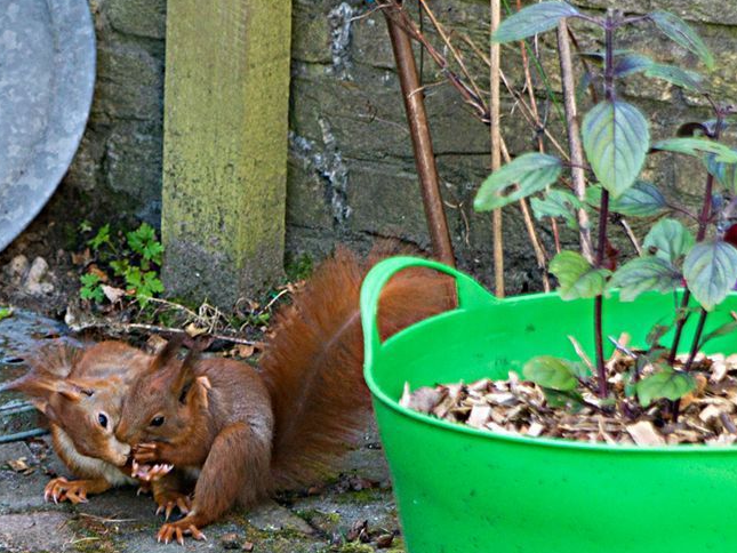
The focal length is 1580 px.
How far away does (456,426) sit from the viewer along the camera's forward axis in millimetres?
2077

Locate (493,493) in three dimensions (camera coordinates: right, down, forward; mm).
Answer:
(162, 282, 2068)

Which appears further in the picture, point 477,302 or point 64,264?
point 64,264

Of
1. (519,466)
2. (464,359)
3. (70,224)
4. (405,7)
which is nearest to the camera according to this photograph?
(519,466)

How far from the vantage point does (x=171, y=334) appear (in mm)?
4169

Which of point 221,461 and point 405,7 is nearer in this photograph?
point 221,461

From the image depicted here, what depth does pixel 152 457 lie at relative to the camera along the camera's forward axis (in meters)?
3.17

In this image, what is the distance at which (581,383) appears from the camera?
7.79 ft

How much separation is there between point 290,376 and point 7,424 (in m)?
0.81

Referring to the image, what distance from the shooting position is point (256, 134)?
4125 millimetres

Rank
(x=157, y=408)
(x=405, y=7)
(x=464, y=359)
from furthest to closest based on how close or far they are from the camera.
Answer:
(x=405, y=7) > (x=157, y=408) > (x=464, y=359)

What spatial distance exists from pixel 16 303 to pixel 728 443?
270cm

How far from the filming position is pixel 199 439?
3.19 metres

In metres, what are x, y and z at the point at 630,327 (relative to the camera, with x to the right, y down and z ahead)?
(0.43, 0.08, 2.65)

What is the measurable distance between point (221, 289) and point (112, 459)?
3.66 feet

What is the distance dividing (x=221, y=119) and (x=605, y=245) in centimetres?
205

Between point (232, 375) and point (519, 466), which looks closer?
point (519, 466)

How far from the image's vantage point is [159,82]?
442 cm

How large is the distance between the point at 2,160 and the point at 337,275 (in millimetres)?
1607

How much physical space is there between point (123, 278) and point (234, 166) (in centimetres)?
54

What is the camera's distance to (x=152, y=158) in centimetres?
449

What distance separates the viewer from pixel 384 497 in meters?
3.41

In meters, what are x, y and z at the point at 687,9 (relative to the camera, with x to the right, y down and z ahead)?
(0.71, -0.59, 3.60)
